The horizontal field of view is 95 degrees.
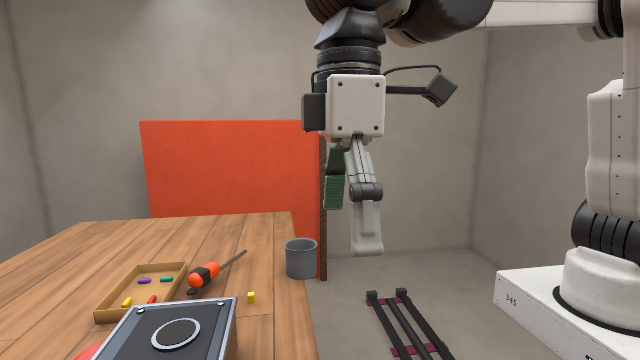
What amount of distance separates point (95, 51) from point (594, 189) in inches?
110.19

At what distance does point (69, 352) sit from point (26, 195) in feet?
7.308

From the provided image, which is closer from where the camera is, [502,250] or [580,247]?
[580,247]

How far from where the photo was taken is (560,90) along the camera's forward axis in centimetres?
191.9

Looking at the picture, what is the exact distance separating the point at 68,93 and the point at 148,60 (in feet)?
2.011

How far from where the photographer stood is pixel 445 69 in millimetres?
2531

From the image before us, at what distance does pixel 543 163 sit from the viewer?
2059mm

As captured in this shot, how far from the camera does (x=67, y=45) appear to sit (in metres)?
2.084

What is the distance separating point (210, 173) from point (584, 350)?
2.016 m

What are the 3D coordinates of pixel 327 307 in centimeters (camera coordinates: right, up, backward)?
(5.1, -86.2, -200.2)

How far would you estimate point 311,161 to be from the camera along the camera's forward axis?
2.177 m

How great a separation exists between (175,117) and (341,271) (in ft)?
5.930

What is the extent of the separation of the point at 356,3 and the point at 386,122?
237.4 cm

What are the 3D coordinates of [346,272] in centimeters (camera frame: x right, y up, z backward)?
(22.0, -76.9, -246.3)

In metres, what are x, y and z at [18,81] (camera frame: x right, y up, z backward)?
(-2.111, 0.690, -2.073)

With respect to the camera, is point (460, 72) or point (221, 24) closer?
point (221, 24)

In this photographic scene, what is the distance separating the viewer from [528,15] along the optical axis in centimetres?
41.0

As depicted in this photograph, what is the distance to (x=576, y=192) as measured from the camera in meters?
1.840

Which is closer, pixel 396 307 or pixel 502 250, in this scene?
pixel 396 307

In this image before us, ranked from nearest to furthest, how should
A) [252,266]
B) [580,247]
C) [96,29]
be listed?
1. [580,247]
2. [252,266]
3. [96,29]

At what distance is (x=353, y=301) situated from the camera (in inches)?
81.35

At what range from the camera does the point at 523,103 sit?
220.6cm

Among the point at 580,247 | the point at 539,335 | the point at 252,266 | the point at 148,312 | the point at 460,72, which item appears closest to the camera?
the point at 148,312
